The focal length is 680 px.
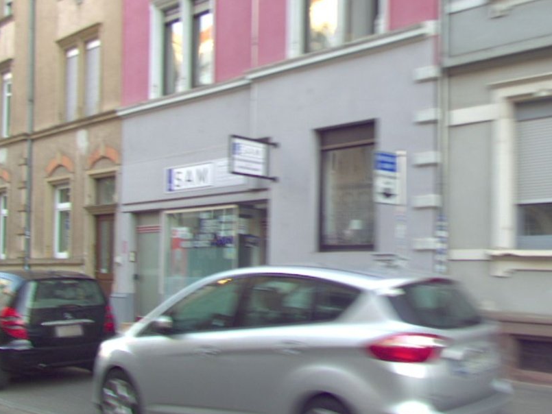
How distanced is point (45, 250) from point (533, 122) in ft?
46.0

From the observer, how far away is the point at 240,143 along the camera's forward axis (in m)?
12.0

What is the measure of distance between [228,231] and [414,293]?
879 cm

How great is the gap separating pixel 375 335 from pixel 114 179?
14.2 meters

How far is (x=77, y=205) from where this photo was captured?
1796 cm

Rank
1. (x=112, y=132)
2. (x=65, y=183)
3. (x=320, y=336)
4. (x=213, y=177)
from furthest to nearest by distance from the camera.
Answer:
(x=65, y=183), (x=112, y=132), (x=213, y=177), (x=320, y=336)

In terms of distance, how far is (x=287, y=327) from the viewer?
17.4 feet

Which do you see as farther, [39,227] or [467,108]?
[39,227]

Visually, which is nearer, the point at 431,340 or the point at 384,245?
the point at 431,340

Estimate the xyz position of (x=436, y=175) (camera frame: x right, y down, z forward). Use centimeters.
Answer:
(237, -45, 989)

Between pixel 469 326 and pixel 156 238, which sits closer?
pixel 469 326

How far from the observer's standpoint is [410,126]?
33.6 feet

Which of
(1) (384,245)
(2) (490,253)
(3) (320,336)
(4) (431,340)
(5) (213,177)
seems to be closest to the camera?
(4) (431,340)

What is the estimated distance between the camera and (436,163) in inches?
389

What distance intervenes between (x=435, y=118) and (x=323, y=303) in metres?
5.48

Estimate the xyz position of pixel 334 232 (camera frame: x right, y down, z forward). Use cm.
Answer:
(109, 43, 1218)

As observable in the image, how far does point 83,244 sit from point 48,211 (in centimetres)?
212

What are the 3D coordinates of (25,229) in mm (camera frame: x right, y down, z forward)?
(-6726, 647, 19876)

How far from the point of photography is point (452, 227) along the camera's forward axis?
974cm

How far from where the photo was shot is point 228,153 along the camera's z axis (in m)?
13.6

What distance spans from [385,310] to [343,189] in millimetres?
7489

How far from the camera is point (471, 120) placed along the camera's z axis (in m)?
9.58

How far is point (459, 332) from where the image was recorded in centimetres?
491
